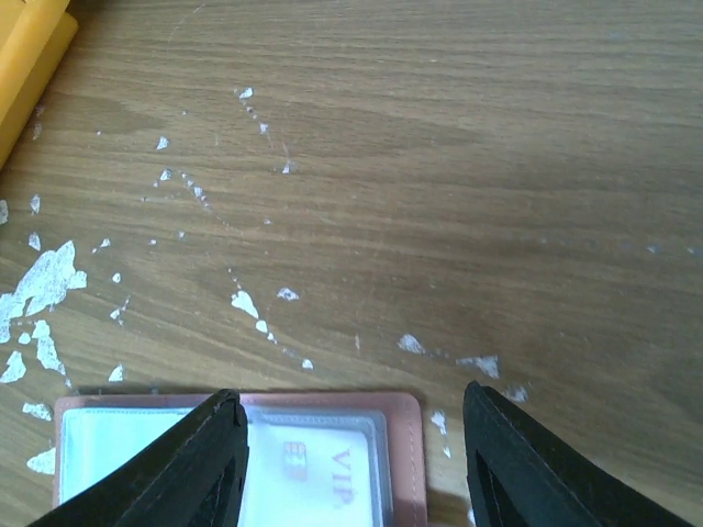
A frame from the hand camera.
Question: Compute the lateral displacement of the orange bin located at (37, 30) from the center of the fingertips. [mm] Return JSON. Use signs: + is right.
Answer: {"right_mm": -138}

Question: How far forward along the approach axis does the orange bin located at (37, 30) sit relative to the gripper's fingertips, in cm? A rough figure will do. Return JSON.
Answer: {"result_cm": 14}

